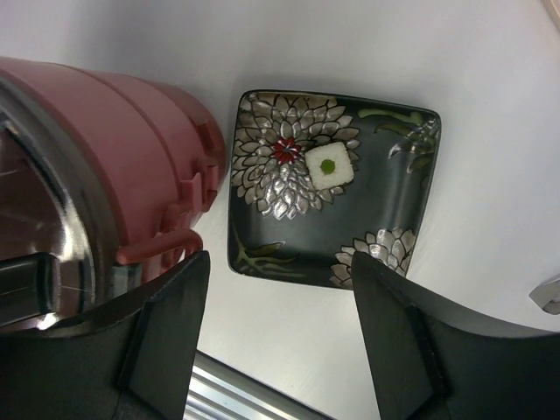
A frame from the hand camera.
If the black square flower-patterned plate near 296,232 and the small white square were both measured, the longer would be the black square flower-patterned plate.
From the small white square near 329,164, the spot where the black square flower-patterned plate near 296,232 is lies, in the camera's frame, 3.0 centimeters left, 6.7 centimeters down and 4.5 centimeters forward.
